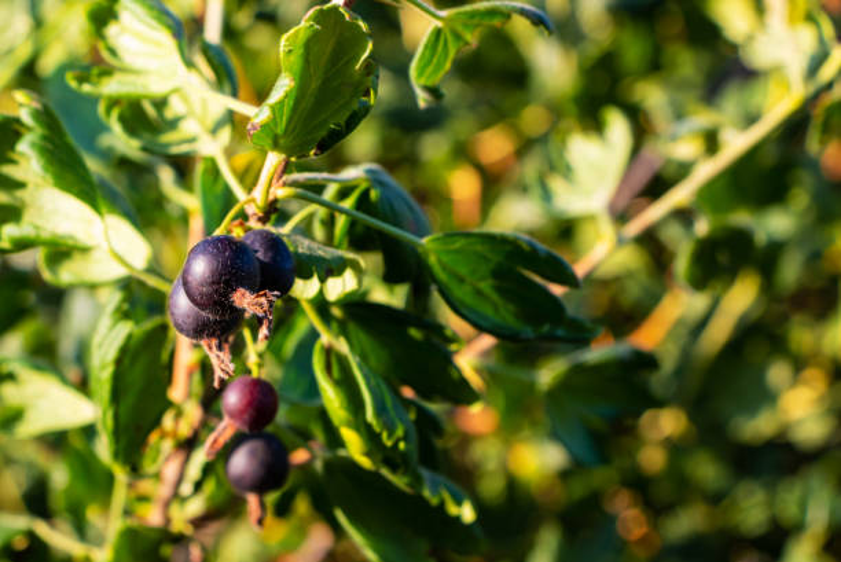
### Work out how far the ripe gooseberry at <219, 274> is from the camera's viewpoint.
0.178 metres.

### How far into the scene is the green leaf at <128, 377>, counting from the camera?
0.223 metres.

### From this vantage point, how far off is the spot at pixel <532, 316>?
0.225 metres.

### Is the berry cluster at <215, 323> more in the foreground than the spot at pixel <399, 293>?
Yes.

